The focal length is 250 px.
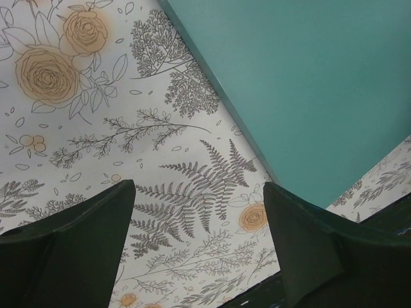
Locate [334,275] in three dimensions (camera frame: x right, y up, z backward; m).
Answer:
(0.038, -0.034, -0.071)

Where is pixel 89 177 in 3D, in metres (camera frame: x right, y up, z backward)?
(-0.094, -0.018, -0.212)

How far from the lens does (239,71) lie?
0.647 feet

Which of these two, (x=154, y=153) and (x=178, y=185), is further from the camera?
(x=178, y=185)

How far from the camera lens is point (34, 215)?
21.3 cm

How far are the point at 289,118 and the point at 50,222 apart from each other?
7.99 inches

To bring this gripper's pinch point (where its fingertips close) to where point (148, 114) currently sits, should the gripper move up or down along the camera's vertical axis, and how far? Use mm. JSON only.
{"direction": "up", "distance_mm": 52}

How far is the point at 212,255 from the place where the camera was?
11.54 inches

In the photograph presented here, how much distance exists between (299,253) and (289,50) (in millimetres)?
168

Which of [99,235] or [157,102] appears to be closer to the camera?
[99,235]

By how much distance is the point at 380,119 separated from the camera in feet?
0.85

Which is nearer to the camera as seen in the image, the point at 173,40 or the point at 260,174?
the point at 173,40

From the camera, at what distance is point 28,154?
0.627ft

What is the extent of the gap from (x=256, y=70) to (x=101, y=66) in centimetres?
11.8

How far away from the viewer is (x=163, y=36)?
18.2cm

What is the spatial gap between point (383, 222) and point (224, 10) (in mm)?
367

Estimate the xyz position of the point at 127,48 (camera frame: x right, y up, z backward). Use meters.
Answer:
(-0.052, 0.078, -0.180)

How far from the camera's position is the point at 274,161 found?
0.24 metres

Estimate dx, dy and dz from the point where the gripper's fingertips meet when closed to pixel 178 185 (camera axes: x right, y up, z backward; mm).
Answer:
(-19, -9, -90)

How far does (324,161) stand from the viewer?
0.847 ft

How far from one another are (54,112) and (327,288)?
0.20 m

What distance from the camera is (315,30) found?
20.6 centimetres

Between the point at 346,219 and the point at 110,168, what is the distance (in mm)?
180

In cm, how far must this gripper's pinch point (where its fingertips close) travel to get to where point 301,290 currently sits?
7.5

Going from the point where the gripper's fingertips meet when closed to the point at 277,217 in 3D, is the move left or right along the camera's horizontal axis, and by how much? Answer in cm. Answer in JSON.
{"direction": "right", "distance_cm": 3.9}

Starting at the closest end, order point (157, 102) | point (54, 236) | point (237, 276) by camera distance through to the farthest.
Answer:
point (54, 236), point (157, 102), point (237, 276)

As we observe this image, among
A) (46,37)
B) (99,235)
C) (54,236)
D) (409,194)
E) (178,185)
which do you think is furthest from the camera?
(409,194)
